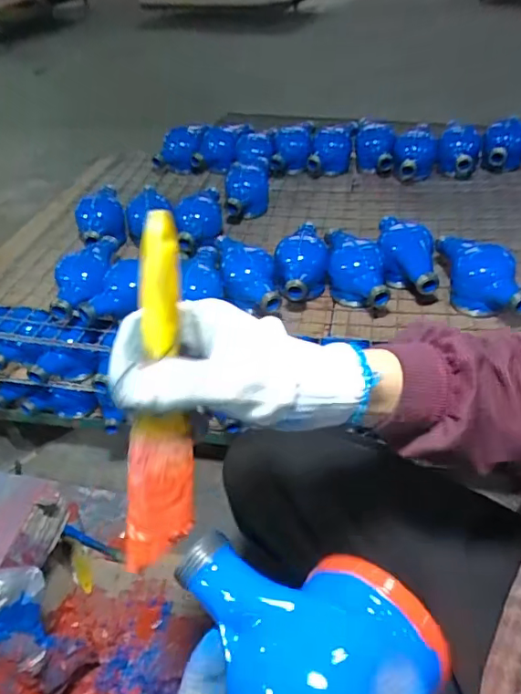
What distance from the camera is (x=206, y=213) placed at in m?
0.893

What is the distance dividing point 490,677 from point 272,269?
1.798 feet

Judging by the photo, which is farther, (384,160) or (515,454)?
(384,160)

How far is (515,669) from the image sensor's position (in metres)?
0.384

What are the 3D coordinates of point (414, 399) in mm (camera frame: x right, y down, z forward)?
(95, 32, 311)

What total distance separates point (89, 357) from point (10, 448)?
1.434ft

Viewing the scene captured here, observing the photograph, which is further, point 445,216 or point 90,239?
point 445,216

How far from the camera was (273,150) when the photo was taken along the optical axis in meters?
1.127

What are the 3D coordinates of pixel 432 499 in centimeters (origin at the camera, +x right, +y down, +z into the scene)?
(14.4, 12.7, 42.2)

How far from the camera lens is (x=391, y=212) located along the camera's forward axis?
3.448 feet

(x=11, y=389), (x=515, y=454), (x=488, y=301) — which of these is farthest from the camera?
(x=11, y=389)

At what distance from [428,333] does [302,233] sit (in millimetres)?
519

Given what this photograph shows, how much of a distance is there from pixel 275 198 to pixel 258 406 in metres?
0.894

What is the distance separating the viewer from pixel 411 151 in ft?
3.546

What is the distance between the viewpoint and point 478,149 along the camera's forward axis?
107.3 cm

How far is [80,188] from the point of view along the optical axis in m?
1.151

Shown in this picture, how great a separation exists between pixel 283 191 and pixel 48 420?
26.54 inches

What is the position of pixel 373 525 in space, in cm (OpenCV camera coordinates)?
(9.5, 14.9, 42.3)

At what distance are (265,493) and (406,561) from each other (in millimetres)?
132

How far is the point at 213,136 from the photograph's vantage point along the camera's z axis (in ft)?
3.686

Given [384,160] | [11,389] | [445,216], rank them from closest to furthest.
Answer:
1. [11,389]
2. [445,216]
3. [384,160]

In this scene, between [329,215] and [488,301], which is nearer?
[488,301]

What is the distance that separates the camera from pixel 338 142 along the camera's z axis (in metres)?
1.113
